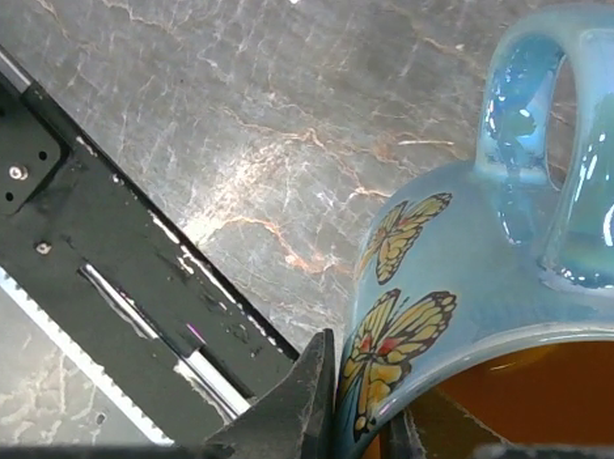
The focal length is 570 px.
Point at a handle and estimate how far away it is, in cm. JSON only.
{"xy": [609, 230], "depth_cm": 9.0}
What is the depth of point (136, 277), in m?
0.397
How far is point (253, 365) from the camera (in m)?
0.399
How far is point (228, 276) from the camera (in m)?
0.389
